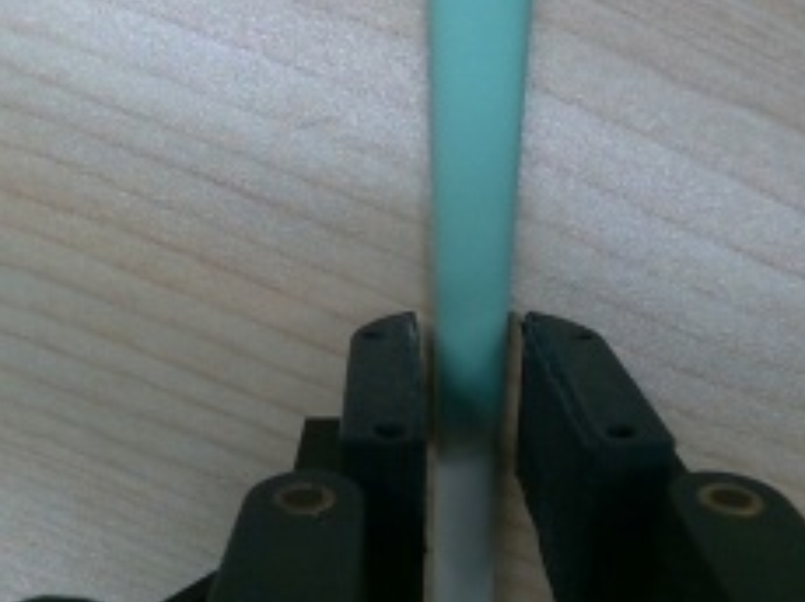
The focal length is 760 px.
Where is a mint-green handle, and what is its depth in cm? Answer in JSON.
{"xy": [474, 173], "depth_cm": 8.9}
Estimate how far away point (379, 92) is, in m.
0.109
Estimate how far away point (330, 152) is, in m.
0.110
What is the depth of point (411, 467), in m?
0.072
